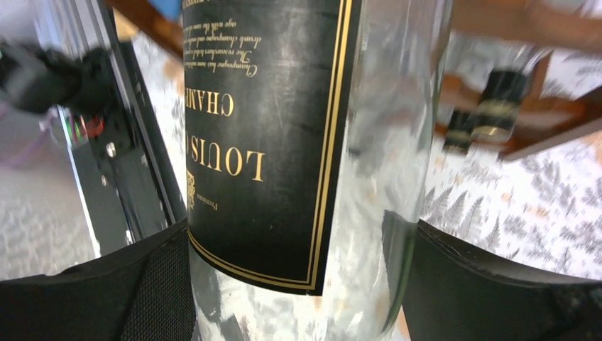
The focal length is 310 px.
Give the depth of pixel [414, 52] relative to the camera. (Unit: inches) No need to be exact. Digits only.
3
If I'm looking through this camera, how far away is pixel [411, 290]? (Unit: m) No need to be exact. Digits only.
0.12
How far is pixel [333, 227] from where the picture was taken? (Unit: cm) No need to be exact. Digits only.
7
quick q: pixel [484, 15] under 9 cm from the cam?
No.
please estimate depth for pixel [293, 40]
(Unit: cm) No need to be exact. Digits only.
6
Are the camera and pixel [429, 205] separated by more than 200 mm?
Yes.
